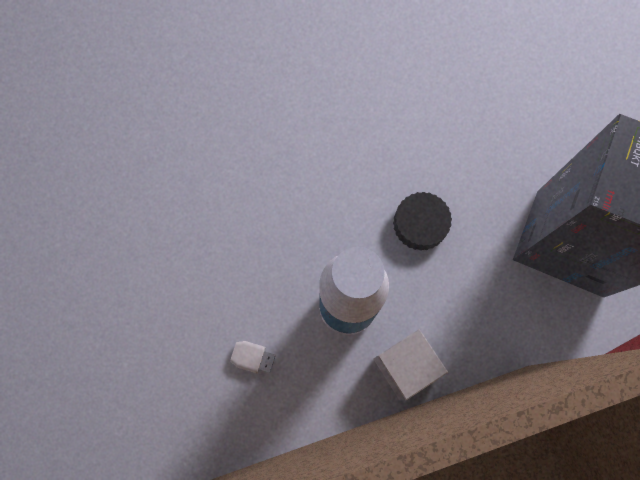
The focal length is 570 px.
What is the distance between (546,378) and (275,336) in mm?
211

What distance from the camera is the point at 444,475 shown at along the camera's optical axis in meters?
0.414

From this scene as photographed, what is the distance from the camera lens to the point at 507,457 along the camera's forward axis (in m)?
0.417

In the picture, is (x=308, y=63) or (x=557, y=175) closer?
(x=557, y=175)

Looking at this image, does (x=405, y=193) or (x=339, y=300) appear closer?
(x=339, y=300)

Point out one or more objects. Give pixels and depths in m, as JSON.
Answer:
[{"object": "cube", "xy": [410, 365], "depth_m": 0.403}, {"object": "bottle", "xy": [353, 290], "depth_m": 0.321}]

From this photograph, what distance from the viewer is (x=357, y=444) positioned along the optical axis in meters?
0.303

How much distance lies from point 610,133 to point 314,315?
0.242 metres

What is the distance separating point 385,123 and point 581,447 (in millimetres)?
289

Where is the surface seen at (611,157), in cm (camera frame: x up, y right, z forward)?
(4.9, 17.2, 33.6)

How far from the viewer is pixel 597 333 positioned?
1.460ft

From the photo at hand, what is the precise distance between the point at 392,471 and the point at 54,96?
442mm

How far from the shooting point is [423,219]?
0.453 metres

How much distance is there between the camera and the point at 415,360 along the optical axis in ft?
1.325

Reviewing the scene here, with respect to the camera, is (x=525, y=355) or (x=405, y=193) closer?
(x=525, y=355)

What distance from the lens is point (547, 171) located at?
0.481 m

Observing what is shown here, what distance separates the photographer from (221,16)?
0.521 metres

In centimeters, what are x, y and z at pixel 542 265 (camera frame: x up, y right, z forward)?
(-2.0, 17.3, 44.3)
